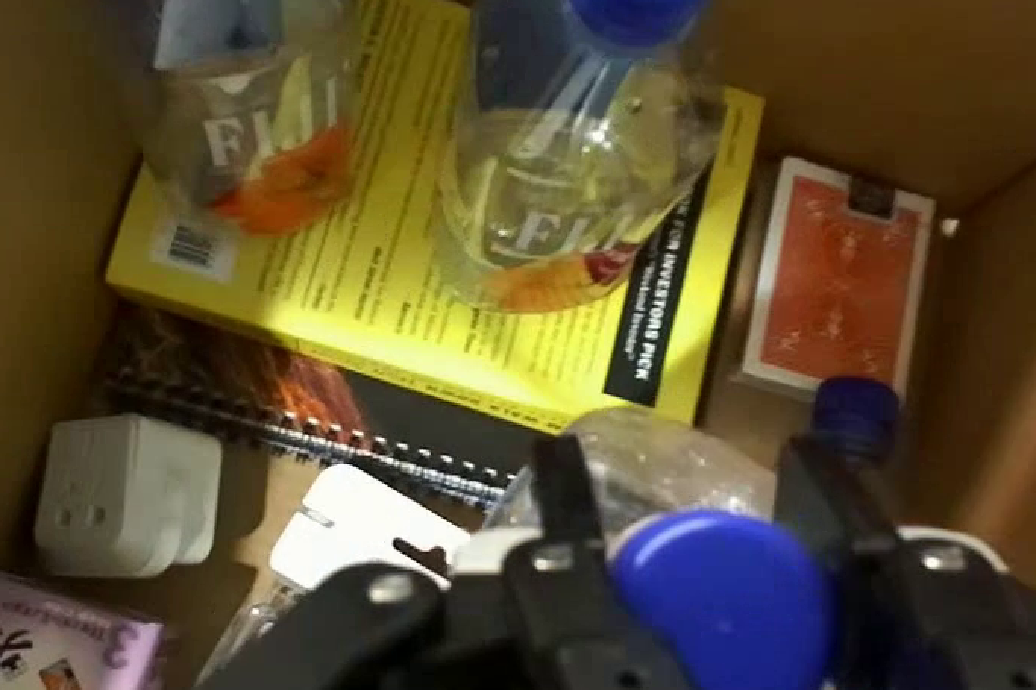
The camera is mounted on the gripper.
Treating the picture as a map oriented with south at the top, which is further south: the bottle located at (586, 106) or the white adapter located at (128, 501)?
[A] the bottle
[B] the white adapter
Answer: A
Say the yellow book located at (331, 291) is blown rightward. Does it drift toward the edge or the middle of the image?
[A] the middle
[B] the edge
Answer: A
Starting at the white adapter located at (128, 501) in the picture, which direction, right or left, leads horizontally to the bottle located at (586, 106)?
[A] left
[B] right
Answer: B
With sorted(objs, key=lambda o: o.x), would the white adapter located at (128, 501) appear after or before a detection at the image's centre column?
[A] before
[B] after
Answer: A
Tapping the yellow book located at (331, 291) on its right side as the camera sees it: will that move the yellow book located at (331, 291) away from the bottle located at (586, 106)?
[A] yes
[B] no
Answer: A
